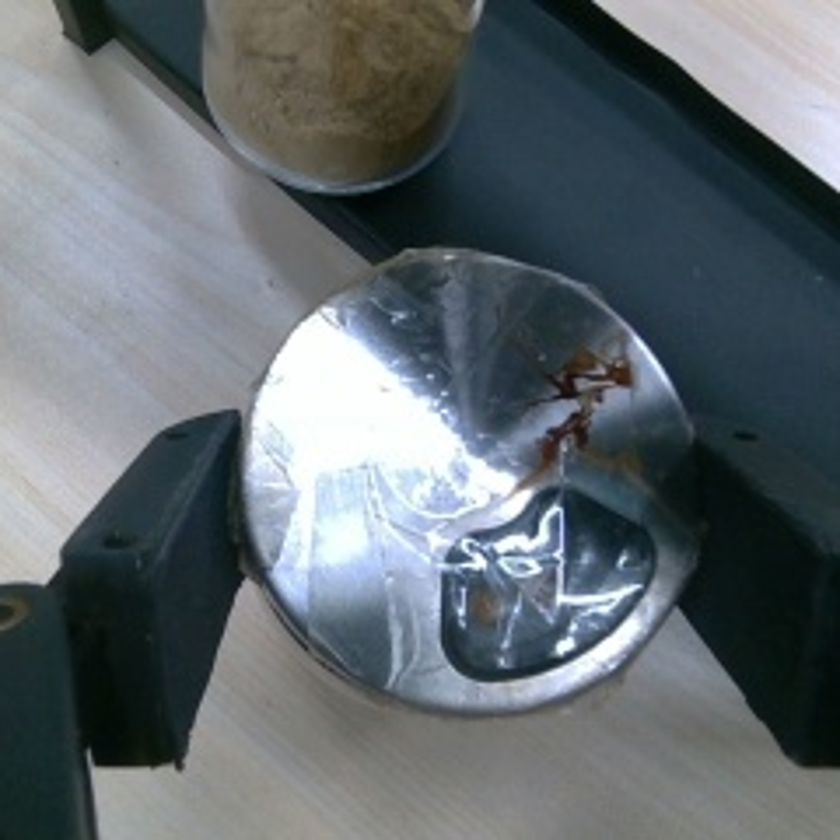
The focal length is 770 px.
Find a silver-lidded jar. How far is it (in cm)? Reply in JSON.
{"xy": [467, 428], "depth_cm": 8.7}
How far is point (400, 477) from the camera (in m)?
0.085
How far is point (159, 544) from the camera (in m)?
0.072
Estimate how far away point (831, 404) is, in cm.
17.5
